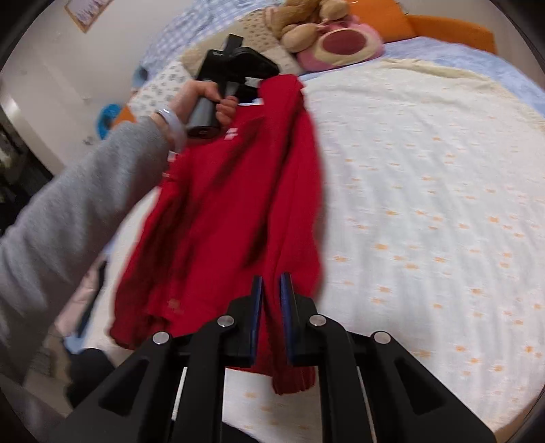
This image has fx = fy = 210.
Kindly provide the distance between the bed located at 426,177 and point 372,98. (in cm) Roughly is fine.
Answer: 22 centimeters
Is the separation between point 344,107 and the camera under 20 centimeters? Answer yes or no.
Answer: no
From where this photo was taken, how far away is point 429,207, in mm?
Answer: 148 millimeters
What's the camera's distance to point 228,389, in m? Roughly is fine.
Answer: 0.15 meters
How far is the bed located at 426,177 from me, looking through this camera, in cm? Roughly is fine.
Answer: 17 centimeters
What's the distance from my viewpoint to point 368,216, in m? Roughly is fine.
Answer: 0.18 meters
